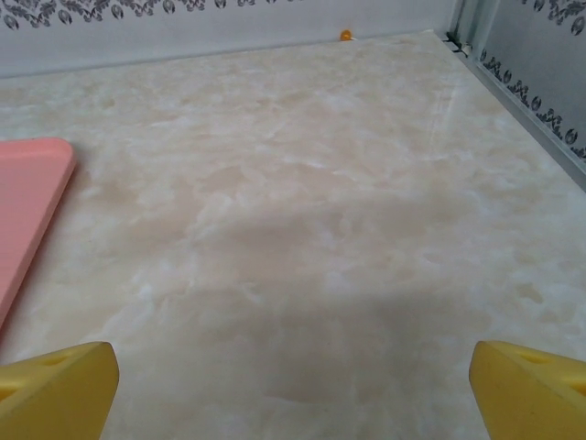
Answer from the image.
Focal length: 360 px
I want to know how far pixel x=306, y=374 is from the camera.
~180mm.

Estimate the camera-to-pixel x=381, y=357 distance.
~183mm.

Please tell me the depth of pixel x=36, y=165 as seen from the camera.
~294mm.

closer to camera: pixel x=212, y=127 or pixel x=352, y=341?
Pixel x=352, y=341.

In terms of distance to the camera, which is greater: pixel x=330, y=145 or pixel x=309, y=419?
Pixel x=330, y=145.

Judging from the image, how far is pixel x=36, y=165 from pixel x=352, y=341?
~287mm.

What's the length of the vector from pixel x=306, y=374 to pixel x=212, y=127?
~229mm.

